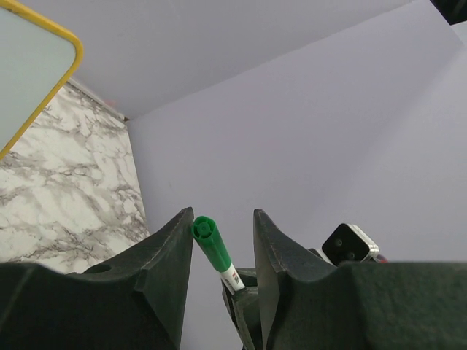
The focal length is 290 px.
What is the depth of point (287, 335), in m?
0.065
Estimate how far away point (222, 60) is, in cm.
79.8
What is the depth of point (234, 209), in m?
0.782
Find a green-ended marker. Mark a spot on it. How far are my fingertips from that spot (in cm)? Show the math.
Where the fingertips would meet: at (222, 214), depth ≈ 14.9 cm
Green-ended marker: at (205, 231), depth ≈ 13.4 cm
Forward = object depth - fingertip depth = 13.4 - 14.9 = -1.5 cm
Right of the fingertips ≈ -0.8 cm
Down from the fingertips ≈ 0.6 cm
Distance = √(forward² + right² + down²) = √((-1.5)² + (-0.8)² + 0.6²) = 1.8 cm
